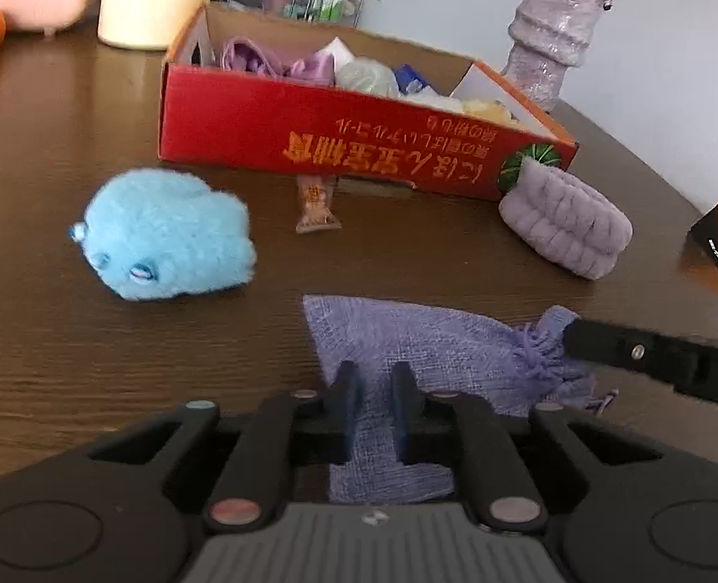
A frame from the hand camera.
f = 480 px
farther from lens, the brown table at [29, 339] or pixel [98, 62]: pixel [98, 62]
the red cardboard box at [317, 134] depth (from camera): 31.1 centimeters
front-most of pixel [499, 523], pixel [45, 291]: pixel [499, 523]
